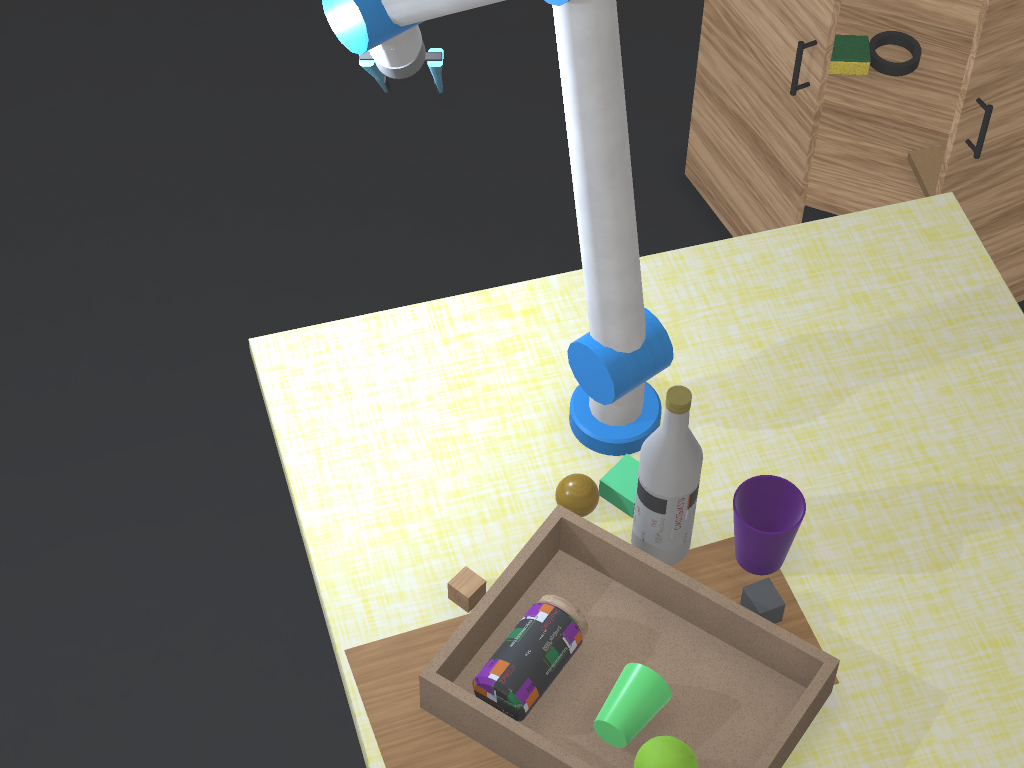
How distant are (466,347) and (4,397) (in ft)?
4.034

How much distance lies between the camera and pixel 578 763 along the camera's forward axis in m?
2.403

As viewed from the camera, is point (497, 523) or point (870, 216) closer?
point (497, 523)

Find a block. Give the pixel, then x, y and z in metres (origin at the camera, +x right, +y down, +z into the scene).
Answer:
(621, 485), at (0.141, 0.131, 2.703)

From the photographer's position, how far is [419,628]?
2601 mm

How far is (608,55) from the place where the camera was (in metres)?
2.363

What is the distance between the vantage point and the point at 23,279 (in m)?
3.950

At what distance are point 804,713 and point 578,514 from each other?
40.9cm

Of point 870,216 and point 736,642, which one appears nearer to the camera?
point 736,642

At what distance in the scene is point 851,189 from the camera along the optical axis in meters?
4.109

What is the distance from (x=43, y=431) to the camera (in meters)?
3.726

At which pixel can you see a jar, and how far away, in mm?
(531, 657), 2487 mm

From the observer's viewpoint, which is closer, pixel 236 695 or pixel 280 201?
pixel 236 695

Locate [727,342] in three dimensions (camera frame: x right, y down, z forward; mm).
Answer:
(298, -57, 2900)

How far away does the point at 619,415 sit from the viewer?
2744 millimetres

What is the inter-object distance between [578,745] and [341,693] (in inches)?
38.34

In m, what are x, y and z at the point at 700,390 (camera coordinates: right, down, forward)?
(0.255, 0.009, 2.846)

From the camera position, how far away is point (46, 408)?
3.759 meters

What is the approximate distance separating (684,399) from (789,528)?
297mm
